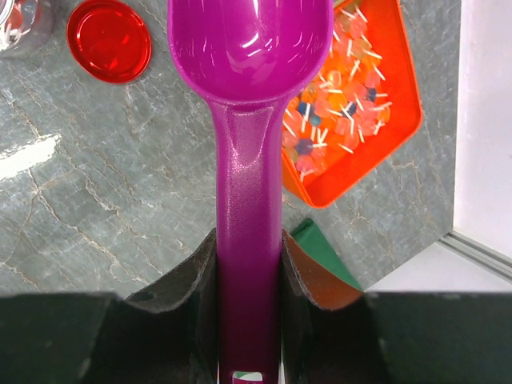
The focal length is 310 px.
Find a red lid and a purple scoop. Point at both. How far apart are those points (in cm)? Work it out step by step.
Red lid: at (109, 40), depth: about 26.7 cm
Purple scoop: at (246, 54), depth: about 11.0 cm
Offset across the image: about 14.8 cm
Depth offset = 26.7 - 11.0 = 15.7 cm
Distance = sqrt(offset across the image^2 + depth offset^2) = sqrt(14.8^2 + 15.7^2) = 21.6 cm
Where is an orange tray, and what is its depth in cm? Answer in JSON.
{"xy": [386, 35], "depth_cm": 34.2}
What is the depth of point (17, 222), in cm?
29.0
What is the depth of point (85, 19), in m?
0.255
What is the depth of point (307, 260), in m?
0.104
